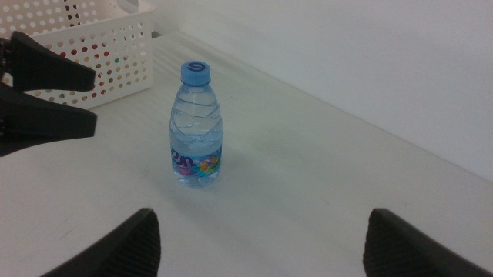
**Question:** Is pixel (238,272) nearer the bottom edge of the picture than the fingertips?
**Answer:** yes

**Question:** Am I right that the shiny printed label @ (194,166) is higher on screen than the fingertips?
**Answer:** yes

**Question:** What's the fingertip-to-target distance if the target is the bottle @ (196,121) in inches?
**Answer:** about 11.2 inches

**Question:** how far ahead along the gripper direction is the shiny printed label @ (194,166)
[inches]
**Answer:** about 11.4 inches

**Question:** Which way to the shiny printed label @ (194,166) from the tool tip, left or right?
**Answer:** left

